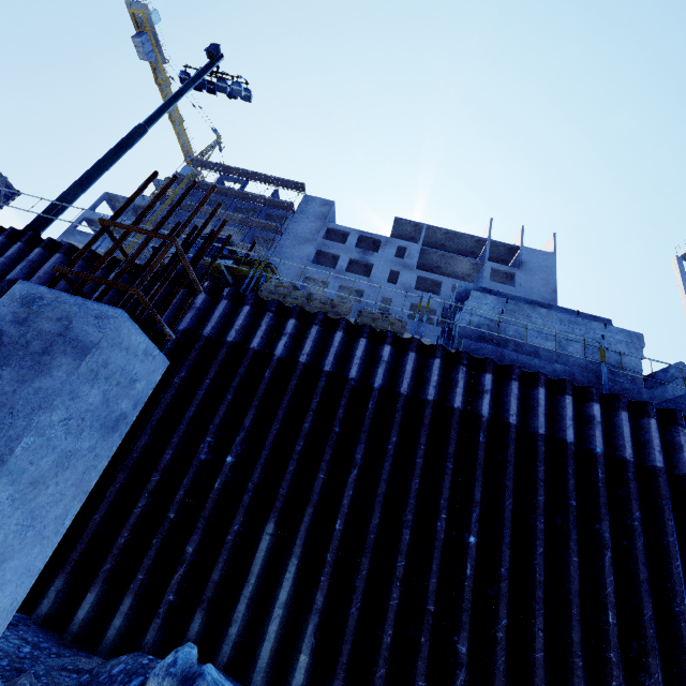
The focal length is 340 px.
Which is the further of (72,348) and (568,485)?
(568,485)

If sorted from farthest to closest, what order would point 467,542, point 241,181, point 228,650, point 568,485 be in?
point 241,181
point 568,485
point 467,542
point 228,650

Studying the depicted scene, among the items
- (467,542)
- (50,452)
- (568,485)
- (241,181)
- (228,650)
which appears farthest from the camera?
(241,181)

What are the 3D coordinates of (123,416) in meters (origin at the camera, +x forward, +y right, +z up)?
(1.97, -1.26, -0.42)

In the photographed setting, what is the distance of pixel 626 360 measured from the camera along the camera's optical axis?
7691 mm

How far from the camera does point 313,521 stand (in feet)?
17.3

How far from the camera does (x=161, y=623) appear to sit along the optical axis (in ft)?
15.0

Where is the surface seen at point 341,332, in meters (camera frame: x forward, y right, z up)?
(6.91, -0.03, 0.21)

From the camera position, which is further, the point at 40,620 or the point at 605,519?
the point at 605,519

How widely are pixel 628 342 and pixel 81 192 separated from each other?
1491 cm

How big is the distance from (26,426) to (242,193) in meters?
46.5

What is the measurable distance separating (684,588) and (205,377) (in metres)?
8.27

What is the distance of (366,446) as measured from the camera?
5.86 m

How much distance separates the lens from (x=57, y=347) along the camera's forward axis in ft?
5.31

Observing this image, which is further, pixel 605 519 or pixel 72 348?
pixel 605 519

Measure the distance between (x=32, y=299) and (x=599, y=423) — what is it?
25.7 ft

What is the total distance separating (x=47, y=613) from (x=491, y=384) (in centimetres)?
758

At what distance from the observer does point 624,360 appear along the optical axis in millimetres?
7688

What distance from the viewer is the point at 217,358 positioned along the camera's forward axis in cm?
650

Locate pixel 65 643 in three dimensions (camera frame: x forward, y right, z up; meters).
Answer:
(4.41, -3.57, -3.87)

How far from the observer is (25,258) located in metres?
7.48

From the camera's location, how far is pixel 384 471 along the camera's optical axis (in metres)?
5.64

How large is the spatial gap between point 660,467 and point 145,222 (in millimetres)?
47102
